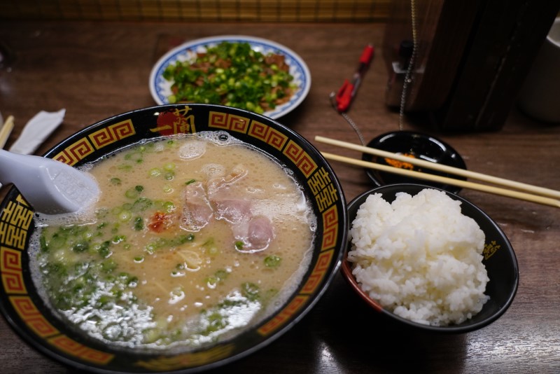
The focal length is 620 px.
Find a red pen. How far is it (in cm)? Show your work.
Pixel: (355, 82)
Edges: (338, 111), (372, 45)
Apparent size = sqrt((372 - 338)^2 + (111 - 45)^2) = 74 px
True size: about 6.9 cm
Distance from the camera = focal length * true size / apparent size = 620 * 6.9 / 74 = 57.8 cm
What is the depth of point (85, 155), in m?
0.434
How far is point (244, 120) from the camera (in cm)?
44.2
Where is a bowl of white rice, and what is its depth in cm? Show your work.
Pixel: (428, 258)
Edges: (348, 218), (512, 300)
Apparent size = sqrt((512 - 348)^2 + (300 - 218)^2) = 183 px
True size: about 11.4 cm
Distance from the camera = focal length * true size / apparent size = 620 * 11.4 / 183 = 38.6 cm
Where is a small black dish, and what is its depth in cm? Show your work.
Pixel: (415, 150)
Edges: (363, 153), (464, 163)
Apparent size = sqrt((464 - 363)^2 + (163 - 153)^2) = 101 px
True size: about 8.4 cm
Distance from the camera = focal length * true size / apparent size = 620 * 8.4 / 101 = 51.6 cm
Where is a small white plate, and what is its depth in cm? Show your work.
Pixel: (257, 45)
Edges: (156, 63), (310, 74)
Apparent size = sqrt((310 - 156)^2 + (74 - 63)^2) = 154 px
True size: about 14.8 cm
Distance from the camera = focal length * true size / apparent size = 620 * 14.8 / 154 = 59.6 cm
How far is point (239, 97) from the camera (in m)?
0.552
